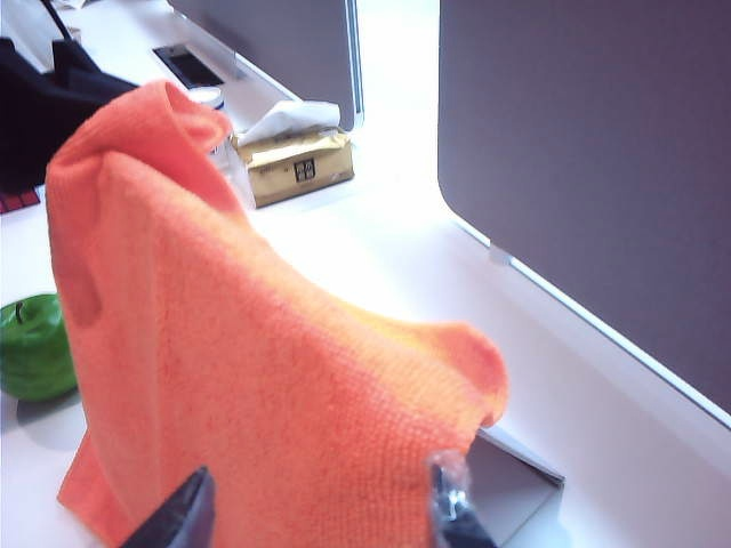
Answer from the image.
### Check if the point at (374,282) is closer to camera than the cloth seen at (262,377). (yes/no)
no

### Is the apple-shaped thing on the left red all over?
No, it's green

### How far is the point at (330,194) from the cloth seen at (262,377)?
49.2 cm

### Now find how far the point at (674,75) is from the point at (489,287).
24.0 cm

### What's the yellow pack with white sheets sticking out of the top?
A pack of tissues

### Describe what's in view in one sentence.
An orange cloth hangs in front of the gripper over a white table, with a green apple-like object, a pack of tissues, a phone-like dark slab and large grey panels around it.

